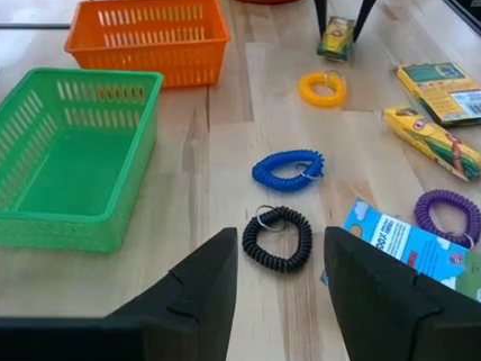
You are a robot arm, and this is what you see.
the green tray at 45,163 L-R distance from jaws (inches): left: 7.2
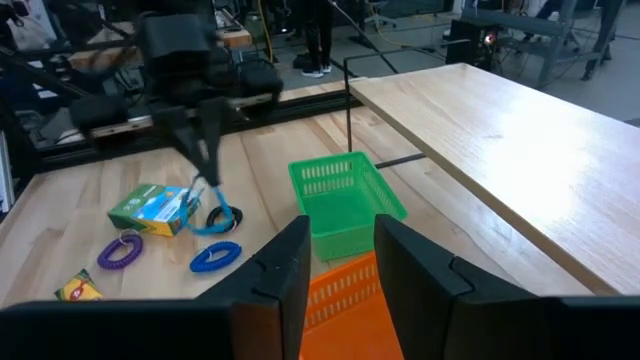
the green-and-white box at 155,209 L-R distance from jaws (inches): left: 9.1
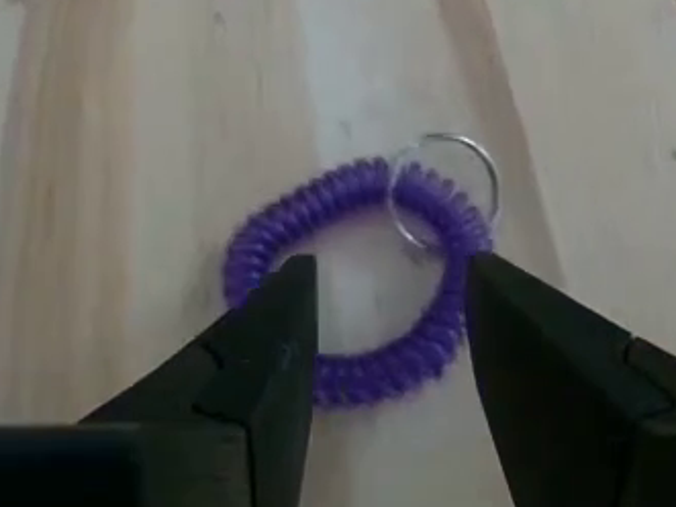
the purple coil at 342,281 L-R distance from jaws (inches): left: 0.4
